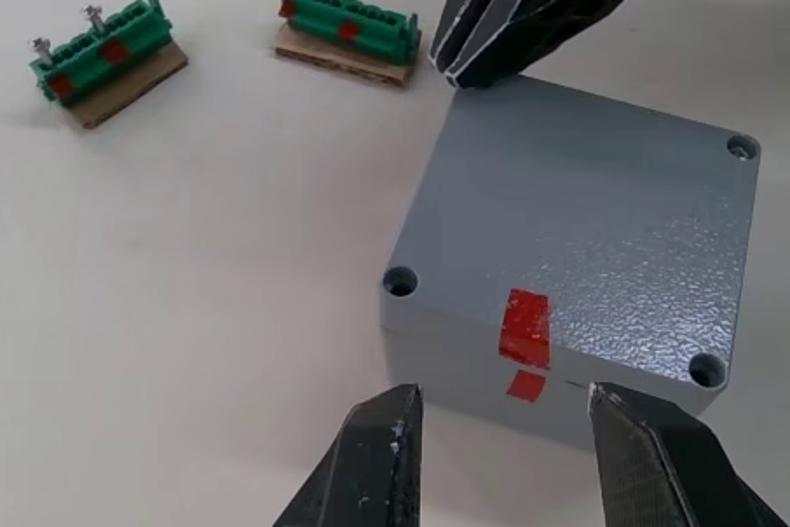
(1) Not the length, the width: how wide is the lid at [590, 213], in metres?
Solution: About 0.076 metres, judging by the image.
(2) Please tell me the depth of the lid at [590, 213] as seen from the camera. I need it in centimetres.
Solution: Its depth is about 16.1 centimetres.
